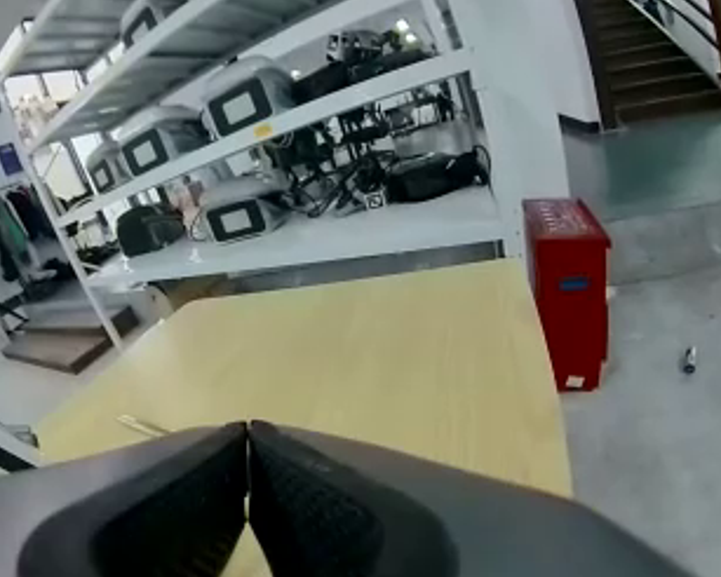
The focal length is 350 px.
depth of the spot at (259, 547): 0.7 feet
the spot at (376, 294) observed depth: 1.6 feet
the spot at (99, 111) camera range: 4.1 feet
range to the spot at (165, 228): 5.5 feet
